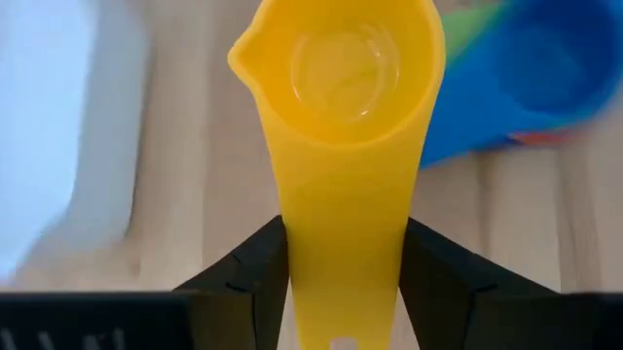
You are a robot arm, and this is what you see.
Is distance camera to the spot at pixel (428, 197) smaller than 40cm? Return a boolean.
True
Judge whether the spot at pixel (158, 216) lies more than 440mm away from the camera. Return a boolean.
False
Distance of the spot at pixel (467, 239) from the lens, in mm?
Around 202mm.
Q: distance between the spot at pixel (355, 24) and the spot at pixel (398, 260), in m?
Around 0.068m.
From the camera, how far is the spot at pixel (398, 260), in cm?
Around 9.5cm.
